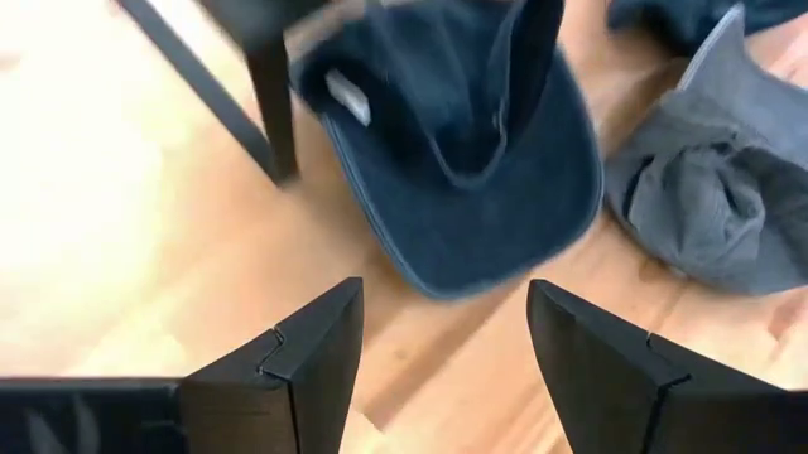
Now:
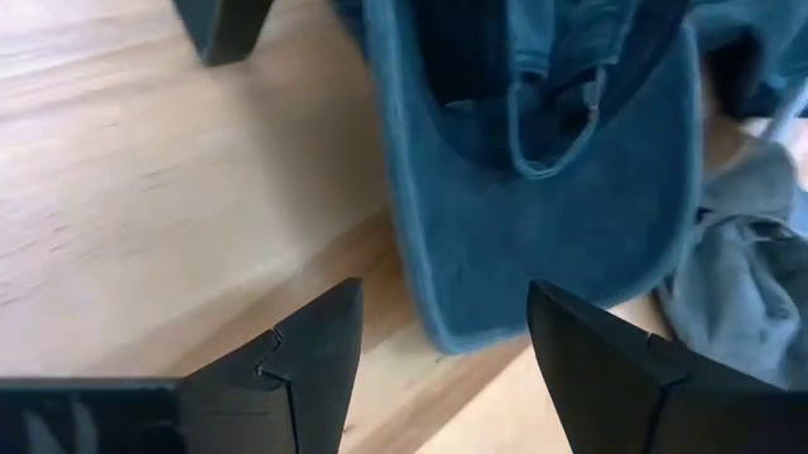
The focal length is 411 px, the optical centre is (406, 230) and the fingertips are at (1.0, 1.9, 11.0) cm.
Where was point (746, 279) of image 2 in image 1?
[710, 194]
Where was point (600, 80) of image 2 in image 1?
[501, 108]
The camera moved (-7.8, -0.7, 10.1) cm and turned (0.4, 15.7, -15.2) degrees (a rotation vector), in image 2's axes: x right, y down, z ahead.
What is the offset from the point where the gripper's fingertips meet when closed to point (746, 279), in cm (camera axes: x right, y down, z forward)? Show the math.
Same point in image 1: (710, 194)
Lens distortion: small
With the camera's turn undone = (710, 194) rotated by (-0.4, -15.7, 15.2) degrees = (562, 258)
Shift in x = 562 − 746 = -184 px
Pixels from centre = 562 − 406 = 156 px
Depth = (focal length × move right − pixels from centre × move ahead) / shift = (411 × (-7.8) − 156 × 10.1) / (-184) = (-3205.8 − 1575.6) / (-184) = -4781.4 / (-184) = 26.0 cm
Right of the camera ≈ 21.9 cm
Down from the camera ≈ 3.1 cm
Offset = (right, down, depth) − fingertips = (21.9, 3.1, 26.0) − (1.0, 1.9, 11.0) = (20.9, 1.2, 15.0) cm
Would the fingertips close on that exact spot? no
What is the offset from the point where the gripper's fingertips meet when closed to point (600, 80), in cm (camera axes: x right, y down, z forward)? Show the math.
Same point in image 1: (501, 108)
Lens distortion: small
With the camera's turn undone = (501, 108) rotated by (-0.4, -15.7, 15.2) degrees = (415, 129)
Shift in x = 415 − 600 = -185 px
Pixels from centre = 415 − 406 = 9 px
Depth = (focal length × move right − pixels from centre × move ahead) / shift = (411 × (-7.8) − 9 × 10.1) / (-185) = (-3205.8 − 90.9) / (-185) = -3296.7 / (-185) = 17.8 cm
Right of the camera = (x − centre x) × depth / focal length = (600 − 406) × 17.8 / 411 = 8.4 cm
Down from the camera = (y − centre y) × depth / focal length = (80 − 230) × 17.8 / 411 = -6.5 cm
Offset = (right, down, depth) − fingertips = (8.4, -6.5, 17.8) − (1.0, 1.9, 11.0) = (7.4, -8.4, 6.8) cm
Would the fingertips close on that exact spot? no
